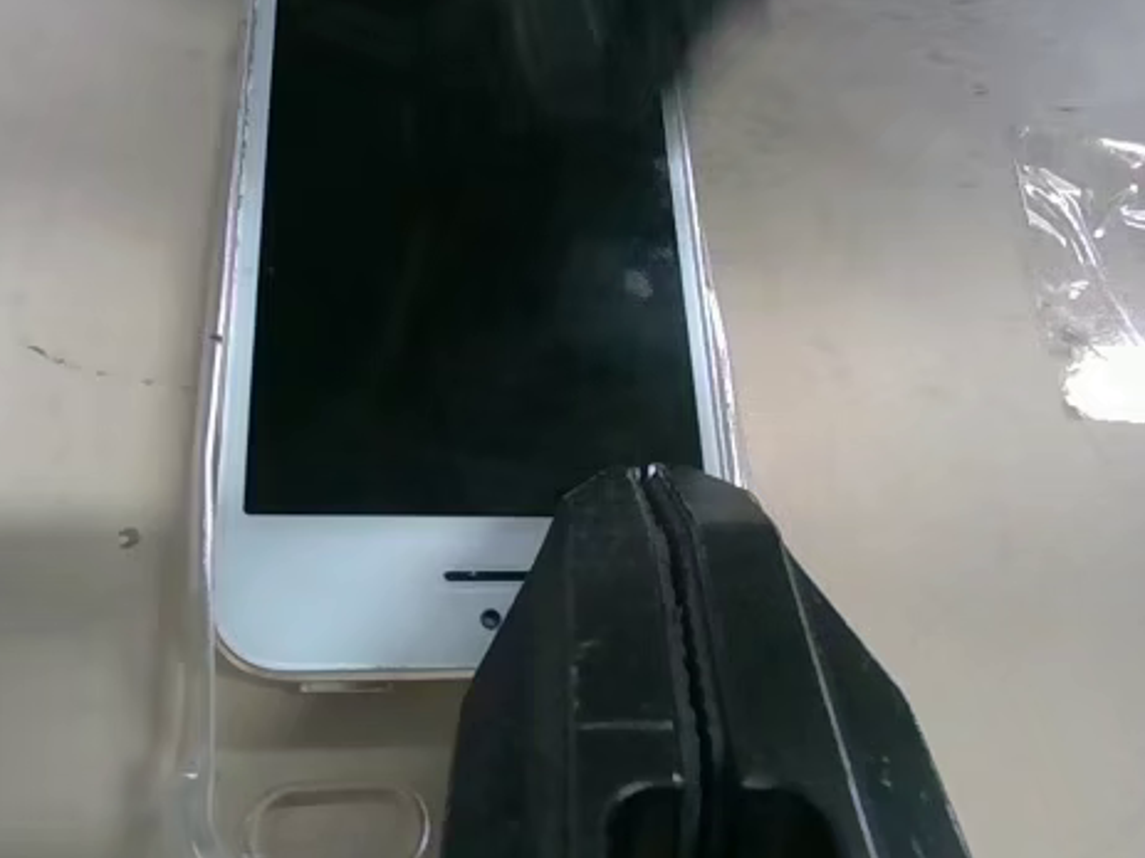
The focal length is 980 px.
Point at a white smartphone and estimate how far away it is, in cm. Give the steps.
Position in the image: (490, 384)
Opposite edges: (223, 276), (706, 276)
Apparent span = 706 - 223 = 483 px
Real span ≈ 6.0 cm
Distance from the camera = focal length × real span / apparent span = 980 × 6.0 / 483 = 12.2 cm
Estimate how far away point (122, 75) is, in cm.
12.9
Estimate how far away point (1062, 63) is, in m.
0.166
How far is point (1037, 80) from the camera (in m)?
0.162
